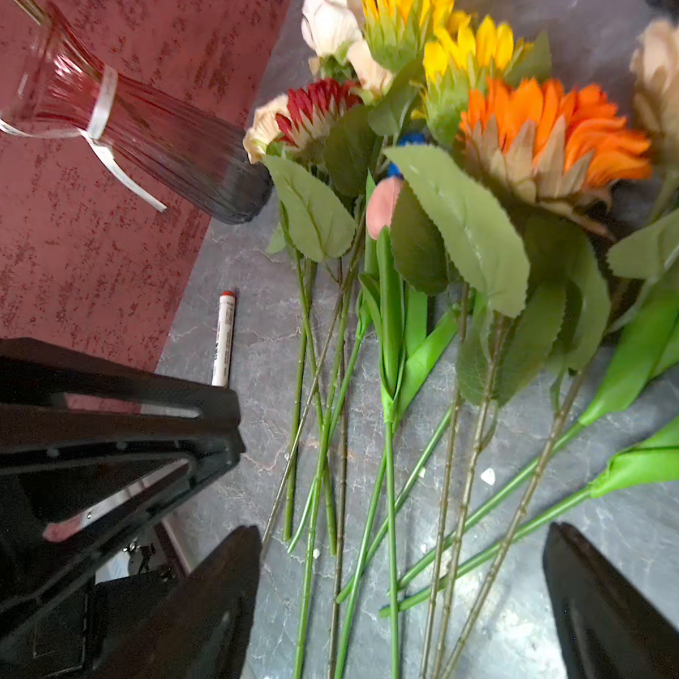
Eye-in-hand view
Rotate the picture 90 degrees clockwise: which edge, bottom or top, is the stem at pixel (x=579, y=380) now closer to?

bottom

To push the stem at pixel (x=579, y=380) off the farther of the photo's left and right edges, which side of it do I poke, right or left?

right

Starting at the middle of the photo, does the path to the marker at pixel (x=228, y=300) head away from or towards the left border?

towards

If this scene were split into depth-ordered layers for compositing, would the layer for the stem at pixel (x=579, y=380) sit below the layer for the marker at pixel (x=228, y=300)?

no

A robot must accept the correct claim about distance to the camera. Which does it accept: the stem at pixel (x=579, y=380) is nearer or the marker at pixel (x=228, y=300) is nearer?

the stem is nearer

